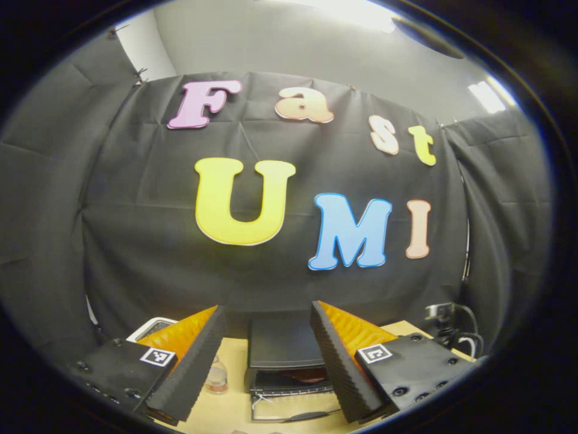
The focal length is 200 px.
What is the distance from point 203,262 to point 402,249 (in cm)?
83.1

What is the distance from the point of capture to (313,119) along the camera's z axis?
0.72 m

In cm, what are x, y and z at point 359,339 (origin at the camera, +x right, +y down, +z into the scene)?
(4.6, 8.2, 8.8)

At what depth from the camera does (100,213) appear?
1.578 ft

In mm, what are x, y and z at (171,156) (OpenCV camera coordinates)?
(-433, -266, 597)

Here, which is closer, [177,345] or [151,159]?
[177,345]

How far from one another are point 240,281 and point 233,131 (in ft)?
2.08

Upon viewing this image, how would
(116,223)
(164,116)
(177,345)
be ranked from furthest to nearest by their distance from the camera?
(164,116) > (116,223) > (177,345)

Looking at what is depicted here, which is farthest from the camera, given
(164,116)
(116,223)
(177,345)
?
(164,116)

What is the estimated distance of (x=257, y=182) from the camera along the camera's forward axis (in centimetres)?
65.8

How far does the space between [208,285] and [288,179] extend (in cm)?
51.1

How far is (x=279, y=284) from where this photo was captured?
0.64 metres

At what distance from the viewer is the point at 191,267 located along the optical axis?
58.0 cm

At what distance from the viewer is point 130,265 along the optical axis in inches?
20.28

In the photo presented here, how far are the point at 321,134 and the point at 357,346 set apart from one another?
79.2 cm

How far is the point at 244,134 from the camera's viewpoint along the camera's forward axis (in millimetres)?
665

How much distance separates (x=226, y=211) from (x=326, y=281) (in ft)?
1.53

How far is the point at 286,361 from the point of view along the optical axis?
12.19 inches

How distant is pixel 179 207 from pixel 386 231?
0.82m

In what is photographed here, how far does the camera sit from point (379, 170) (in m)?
0.77

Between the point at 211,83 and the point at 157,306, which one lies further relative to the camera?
the point at 211,83

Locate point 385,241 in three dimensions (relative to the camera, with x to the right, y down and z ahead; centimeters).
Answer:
(41.2, 11.3, 74.5)

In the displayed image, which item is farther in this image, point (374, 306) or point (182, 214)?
point (374, 306)
